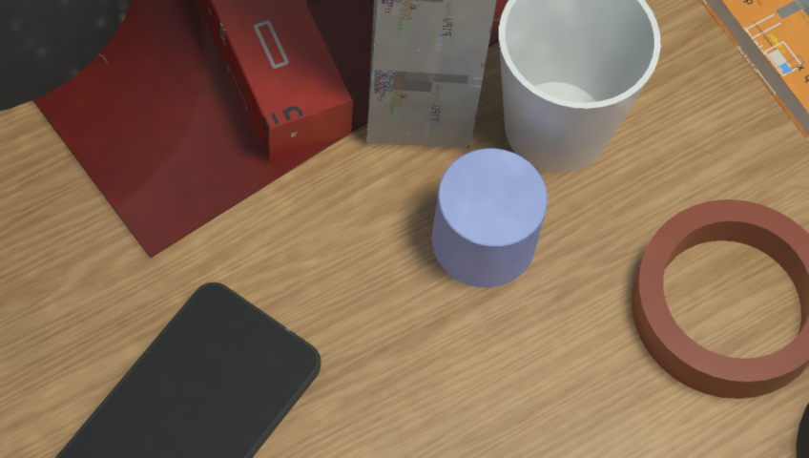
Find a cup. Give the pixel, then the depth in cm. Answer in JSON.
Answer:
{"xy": [572, 70], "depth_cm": 108.1}

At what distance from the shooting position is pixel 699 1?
3.687ft

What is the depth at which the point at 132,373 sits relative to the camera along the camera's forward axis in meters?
1.002

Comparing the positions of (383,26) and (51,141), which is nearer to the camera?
(383,26)

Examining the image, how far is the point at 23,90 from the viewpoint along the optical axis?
1058 mm

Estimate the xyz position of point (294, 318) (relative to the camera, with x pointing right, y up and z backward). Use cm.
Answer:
(-5.6, -4.5, -102.9)

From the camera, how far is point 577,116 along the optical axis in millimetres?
995

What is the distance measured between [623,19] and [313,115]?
16.6 cm

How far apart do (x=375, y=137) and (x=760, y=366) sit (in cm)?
23.3

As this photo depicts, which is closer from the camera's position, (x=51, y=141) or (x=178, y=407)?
(x=178, y=407)

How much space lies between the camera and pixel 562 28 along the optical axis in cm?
105.3

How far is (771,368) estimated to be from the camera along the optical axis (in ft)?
3.296

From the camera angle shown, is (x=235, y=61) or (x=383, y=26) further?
(x=235, y=61)

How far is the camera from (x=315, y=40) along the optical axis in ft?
3.453

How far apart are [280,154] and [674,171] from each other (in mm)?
210

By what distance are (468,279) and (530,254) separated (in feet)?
0.112

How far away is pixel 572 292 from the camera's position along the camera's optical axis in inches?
41.07

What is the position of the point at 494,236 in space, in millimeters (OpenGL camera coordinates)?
(45, -4, -997)
